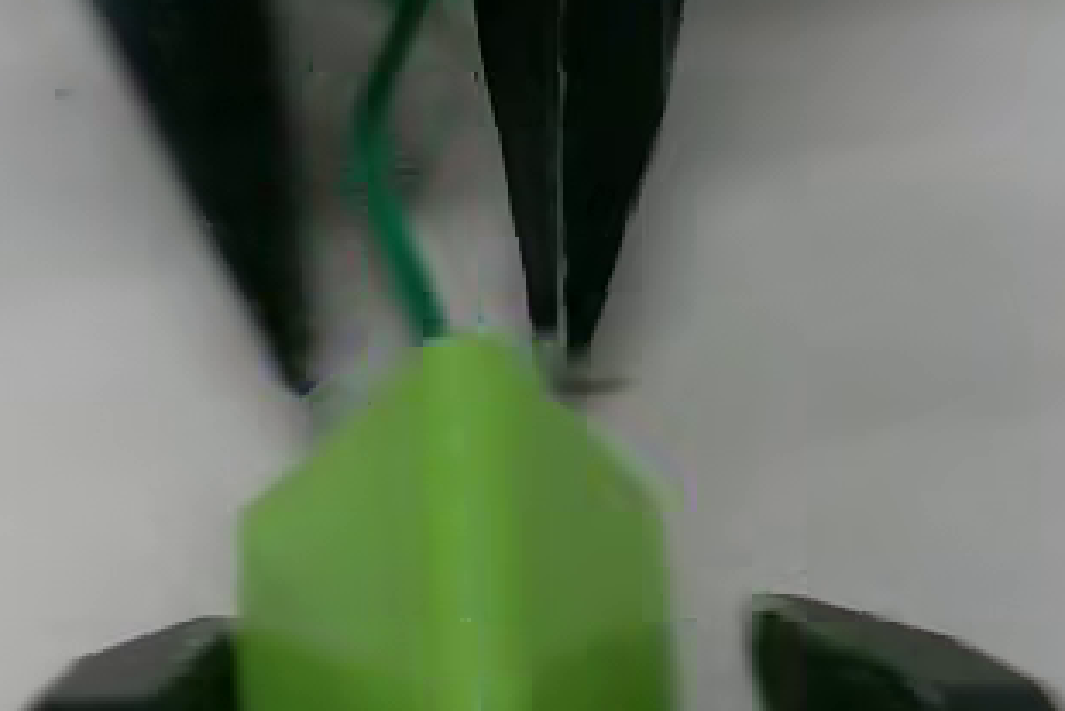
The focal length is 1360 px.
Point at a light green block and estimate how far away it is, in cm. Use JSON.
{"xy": [455, 626], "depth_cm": 8.1}
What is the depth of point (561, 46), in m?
0.09
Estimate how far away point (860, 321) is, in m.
0.11
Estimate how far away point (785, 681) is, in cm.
9.8
